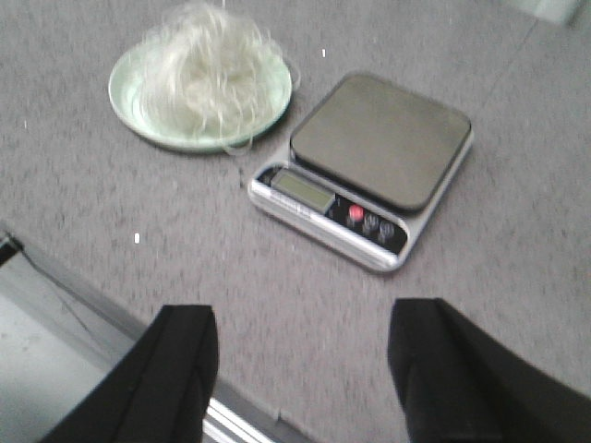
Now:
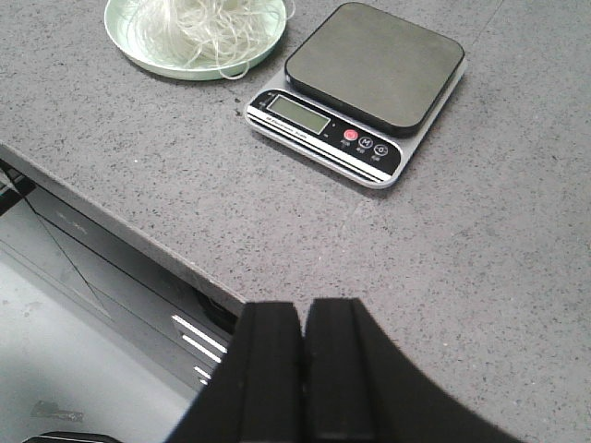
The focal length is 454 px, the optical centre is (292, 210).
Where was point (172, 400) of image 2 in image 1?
hidden
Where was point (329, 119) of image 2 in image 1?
[333, 195]
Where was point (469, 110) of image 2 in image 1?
[476, 181]
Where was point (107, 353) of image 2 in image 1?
hidden
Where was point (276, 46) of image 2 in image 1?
[281, 116]
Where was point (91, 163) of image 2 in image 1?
[92, 240]
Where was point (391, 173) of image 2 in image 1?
[398, 253]
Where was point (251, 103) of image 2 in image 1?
[255, 178]
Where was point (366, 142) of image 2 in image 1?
[371, 219]
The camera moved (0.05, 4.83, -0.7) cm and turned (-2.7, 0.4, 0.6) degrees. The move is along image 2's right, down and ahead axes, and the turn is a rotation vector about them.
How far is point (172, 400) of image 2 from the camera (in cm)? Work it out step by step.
Match in image 1: hidden, so can't triangulate
Estimated depth ≈ 106.4 cm
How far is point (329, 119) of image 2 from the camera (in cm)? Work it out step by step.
Match in image 1: (333, 195)
Lens distortion: small
With the camera's turn undone = (333, 195) rotated by (2.7, -0.4, -0.6) degrees = (330, 173)
Disparity in y = 173 - 119 = 54 px
Pixels from centre = 173 - 210 = -37 px
Depth = (focal length * move down - pixels from centre * move ahead) / disparity = (454 * 4.83 - (-37) * (-0.7)) / 54 = (2192.82 - 25.9) / 54 = 2166.92 / 54 = 40.1 cm
